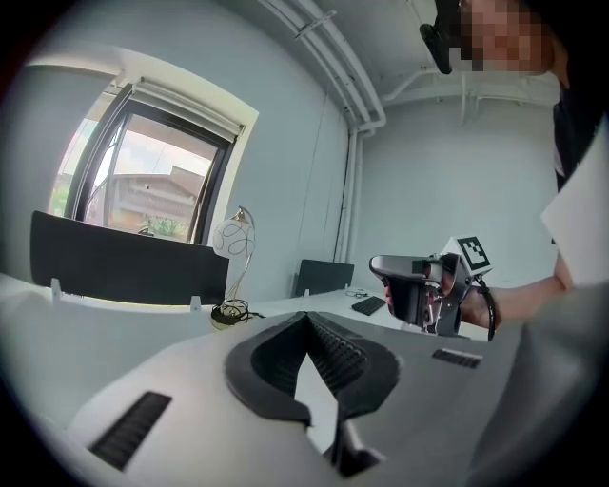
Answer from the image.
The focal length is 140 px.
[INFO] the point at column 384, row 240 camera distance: 135.9 cm
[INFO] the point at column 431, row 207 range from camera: 113.8 cm
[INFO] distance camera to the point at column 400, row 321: 63.7 cm
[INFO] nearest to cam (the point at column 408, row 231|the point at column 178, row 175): the point at column 178, row 175
